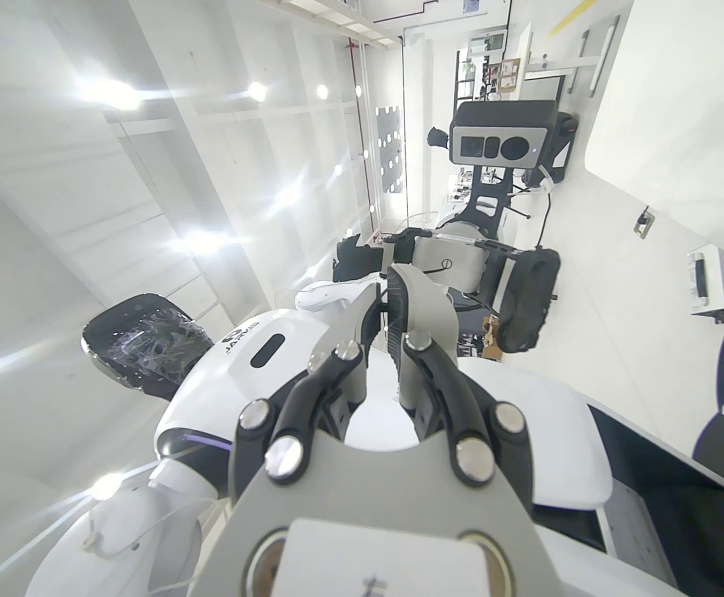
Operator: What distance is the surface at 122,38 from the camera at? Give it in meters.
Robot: About 2.33 meters.
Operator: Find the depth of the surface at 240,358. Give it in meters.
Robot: About 0.35 meters.
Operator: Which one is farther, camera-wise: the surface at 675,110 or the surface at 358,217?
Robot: The surface at 358,217.
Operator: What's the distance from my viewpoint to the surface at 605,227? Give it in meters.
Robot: About 1.80 meters.
